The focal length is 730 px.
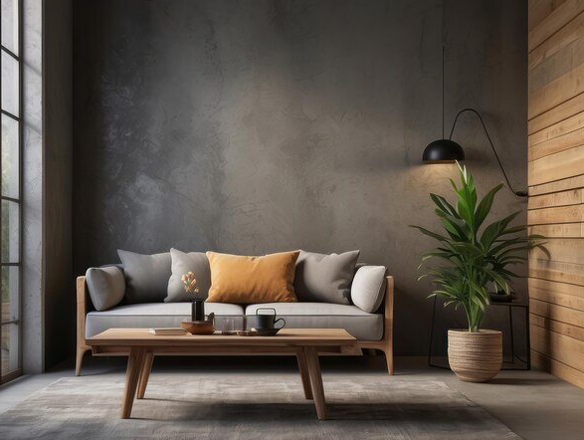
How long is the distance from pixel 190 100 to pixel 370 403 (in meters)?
2.88

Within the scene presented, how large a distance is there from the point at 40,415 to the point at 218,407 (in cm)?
87

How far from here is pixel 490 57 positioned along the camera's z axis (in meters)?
5.69

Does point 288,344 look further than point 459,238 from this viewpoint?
No

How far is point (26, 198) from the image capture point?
190 inches

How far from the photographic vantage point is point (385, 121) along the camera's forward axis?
567 centimetres

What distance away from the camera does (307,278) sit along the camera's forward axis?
17.2 feet

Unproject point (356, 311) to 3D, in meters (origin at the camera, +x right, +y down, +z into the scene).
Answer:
(0.43, 0.60, 4.83)

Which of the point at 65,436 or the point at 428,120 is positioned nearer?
the point at 65,436

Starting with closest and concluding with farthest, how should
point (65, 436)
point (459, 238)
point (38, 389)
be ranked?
point (65, 436) < point (38, 389) < point (459, 238)

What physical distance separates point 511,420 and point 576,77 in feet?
7.27

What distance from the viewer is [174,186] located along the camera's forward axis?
222 inches

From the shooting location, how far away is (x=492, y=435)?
3.20 metres

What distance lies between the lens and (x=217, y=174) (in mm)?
5646

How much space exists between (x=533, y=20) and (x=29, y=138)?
3.74 m

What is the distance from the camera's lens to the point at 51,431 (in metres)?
3.22

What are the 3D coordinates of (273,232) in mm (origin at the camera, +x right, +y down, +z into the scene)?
(-146, 96, 5639)

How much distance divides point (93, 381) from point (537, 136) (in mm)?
3546

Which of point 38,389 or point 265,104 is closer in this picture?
point 38,389

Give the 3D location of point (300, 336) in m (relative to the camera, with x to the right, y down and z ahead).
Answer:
(0.04, 0.56, 3.52)

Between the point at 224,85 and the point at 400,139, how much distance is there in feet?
4.71

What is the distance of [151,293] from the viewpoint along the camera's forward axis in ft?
17.1

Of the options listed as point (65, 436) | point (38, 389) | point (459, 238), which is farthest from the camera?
point (459, 238)
